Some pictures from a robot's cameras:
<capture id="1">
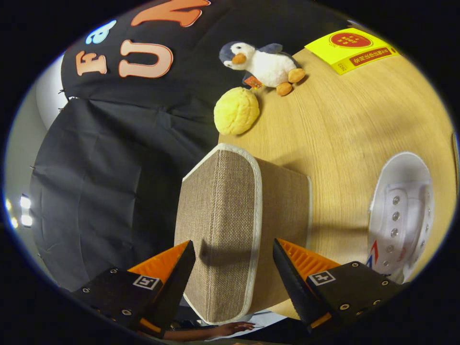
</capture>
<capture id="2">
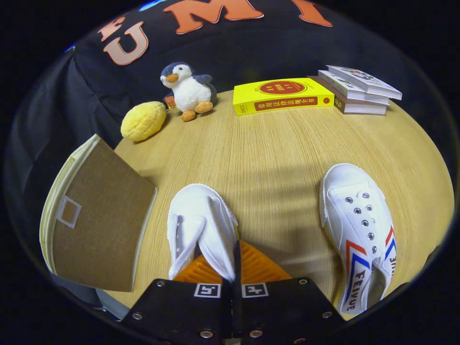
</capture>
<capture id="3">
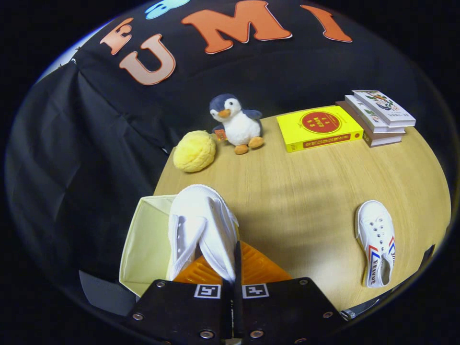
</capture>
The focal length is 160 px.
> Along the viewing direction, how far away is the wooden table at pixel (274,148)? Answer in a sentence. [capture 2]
As far as I can tell, the wooden table at pixel (274,148) is 278 millimetres from the camera.
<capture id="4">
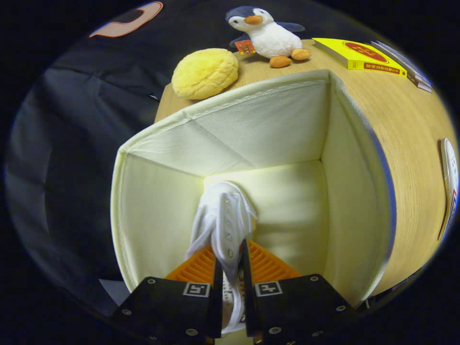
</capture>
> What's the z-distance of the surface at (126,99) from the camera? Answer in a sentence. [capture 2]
The surface at (126,99) appears at a camera distance of 718 millimetres.
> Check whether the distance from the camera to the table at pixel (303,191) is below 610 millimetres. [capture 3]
yes
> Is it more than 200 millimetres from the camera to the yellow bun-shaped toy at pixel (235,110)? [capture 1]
yes
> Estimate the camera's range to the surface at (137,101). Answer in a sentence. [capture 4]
The surface at (137,101) lies at roughly 613 millimetres from the camera.
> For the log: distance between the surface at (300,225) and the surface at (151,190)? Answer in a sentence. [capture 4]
The distance separating the surface at (300,225) and the surface at (151,190) is roughly 200 millimetres.
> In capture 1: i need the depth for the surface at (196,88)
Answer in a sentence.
The camera is separated from the surface at (196,88) by 712 millimetres.
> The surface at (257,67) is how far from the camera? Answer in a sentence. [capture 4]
The distance between the lens and the surface at (257,67) is 300 millimetres.
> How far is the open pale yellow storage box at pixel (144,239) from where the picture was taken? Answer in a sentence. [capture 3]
The open pale yellow storage box at pixel (144,239) has a depth from the camera of 312 millimetres.
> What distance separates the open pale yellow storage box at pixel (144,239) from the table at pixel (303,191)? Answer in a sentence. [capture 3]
The actual distance between the open pale yellow storage box at pixel (144,239) and the table at pixel (303,191) is close to 419 millimetres.
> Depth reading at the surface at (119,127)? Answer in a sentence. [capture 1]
Looking through the camera, the surface at (119,127) is about 755 millimetres away.
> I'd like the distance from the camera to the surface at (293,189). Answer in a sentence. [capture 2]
The range from the camera to the surface at (293,189) is 214 millimetres.
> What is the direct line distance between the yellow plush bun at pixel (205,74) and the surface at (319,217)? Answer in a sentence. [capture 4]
The surface at (319,217) lies at a distance from the yellow plush bun at pixel (205,74) of about 345 millimetres.
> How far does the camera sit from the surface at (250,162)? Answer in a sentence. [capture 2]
The camera sees the surface at (250,162) at a depth of 271 millimetres.
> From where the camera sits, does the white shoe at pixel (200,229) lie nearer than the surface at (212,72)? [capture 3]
yes
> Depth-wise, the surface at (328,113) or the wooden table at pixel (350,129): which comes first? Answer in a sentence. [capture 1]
Looking at the surface at (328,113) and the wooden table at pixel (350,129), what sits nearer the lens is the wooden table at pixel (350,129).
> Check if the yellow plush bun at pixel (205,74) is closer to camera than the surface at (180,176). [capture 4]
no
